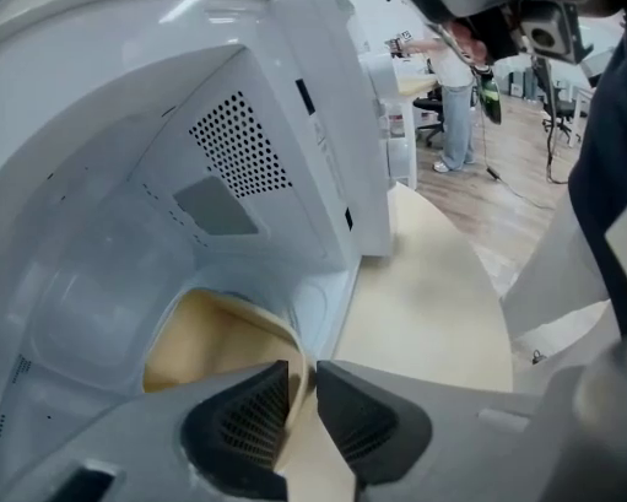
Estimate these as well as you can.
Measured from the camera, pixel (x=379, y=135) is 0.122 m away.
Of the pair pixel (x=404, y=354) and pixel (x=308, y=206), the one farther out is pixel (x=404, y=354).
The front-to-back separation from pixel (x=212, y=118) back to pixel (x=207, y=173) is 0.042 m.
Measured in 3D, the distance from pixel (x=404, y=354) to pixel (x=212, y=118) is 0.241 m.
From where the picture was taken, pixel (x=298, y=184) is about 0.119 m away.
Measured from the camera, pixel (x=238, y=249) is 0.229 m away.
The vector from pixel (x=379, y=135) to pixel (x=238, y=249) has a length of 0.197 m.
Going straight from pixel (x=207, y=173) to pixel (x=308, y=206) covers 0.089 m.
